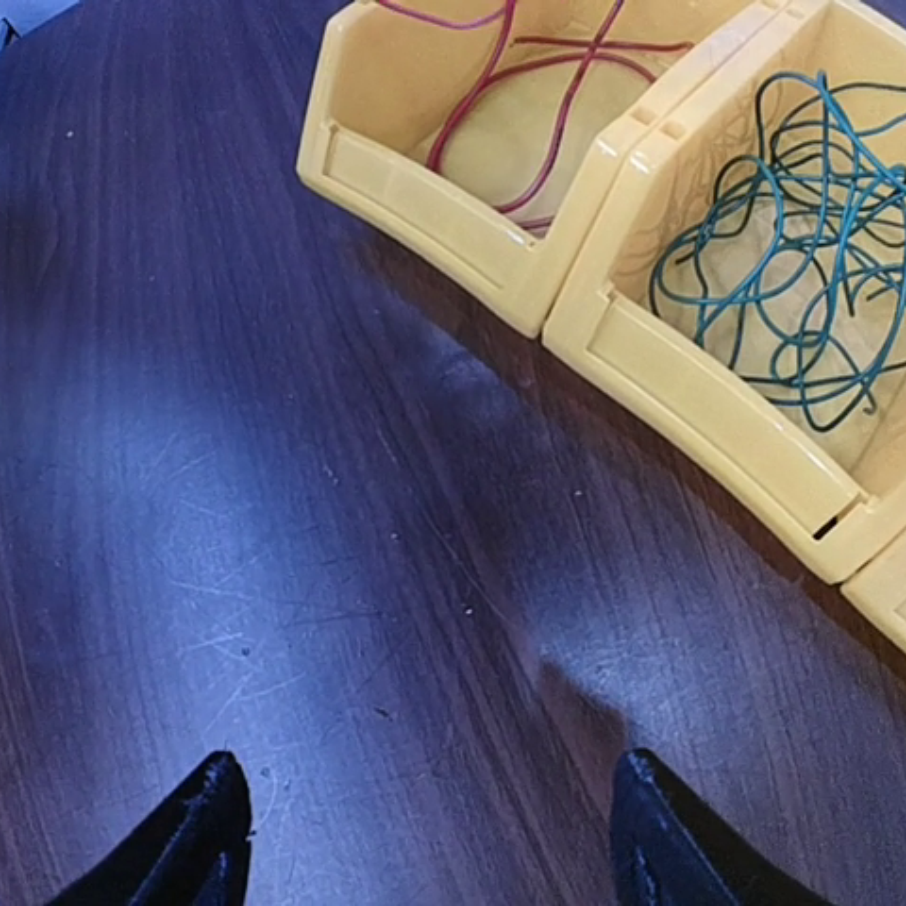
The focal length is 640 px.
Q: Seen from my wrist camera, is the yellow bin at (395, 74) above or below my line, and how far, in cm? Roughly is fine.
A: Nudge it 13 cm up.
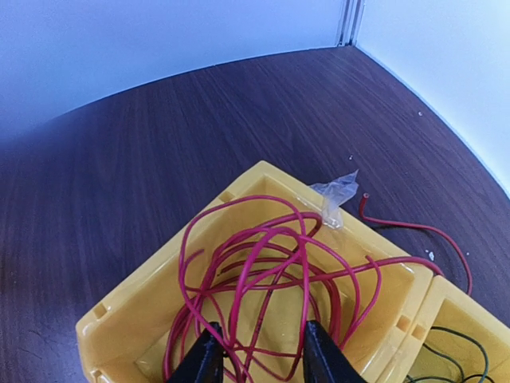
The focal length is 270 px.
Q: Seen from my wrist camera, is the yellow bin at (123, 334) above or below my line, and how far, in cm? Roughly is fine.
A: Nudge it 3 cm down.
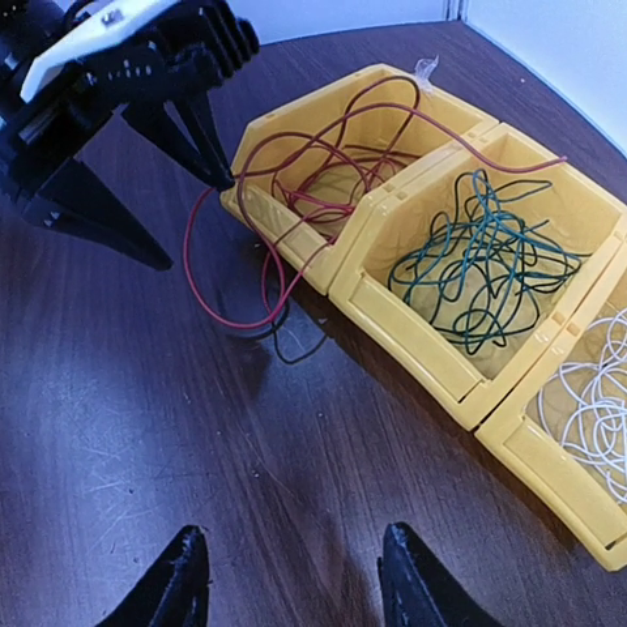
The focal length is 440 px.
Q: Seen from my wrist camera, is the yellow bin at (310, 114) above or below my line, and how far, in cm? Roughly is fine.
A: Nudge it 10 cm up.
